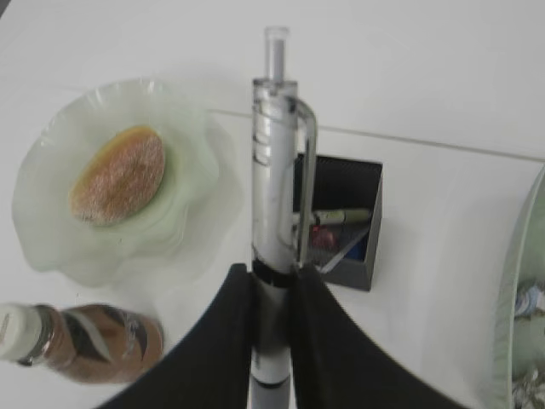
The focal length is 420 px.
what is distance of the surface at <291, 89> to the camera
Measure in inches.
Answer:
About 3.6 inches.
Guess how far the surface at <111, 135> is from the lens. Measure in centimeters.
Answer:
About 48.4 centimeters.
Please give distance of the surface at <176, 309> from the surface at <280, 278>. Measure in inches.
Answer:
About 12.7 inches.
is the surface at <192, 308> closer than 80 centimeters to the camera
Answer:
Yes.
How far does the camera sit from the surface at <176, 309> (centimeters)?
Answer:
About 40.1 centimeters.
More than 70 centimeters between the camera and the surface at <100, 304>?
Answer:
No.
